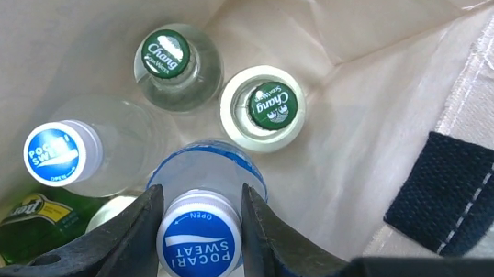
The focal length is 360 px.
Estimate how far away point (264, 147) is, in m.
0.23
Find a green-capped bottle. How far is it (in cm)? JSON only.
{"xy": [177, 61], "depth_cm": 19.8}
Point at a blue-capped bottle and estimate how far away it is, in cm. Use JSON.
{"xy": [202, 178], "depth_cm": 14.9}
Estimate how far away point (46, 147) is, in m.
0.16
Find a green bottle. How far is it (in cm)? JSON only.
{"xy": [53, 216], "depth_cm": 25.9}
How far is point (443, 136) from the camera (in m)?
0.12
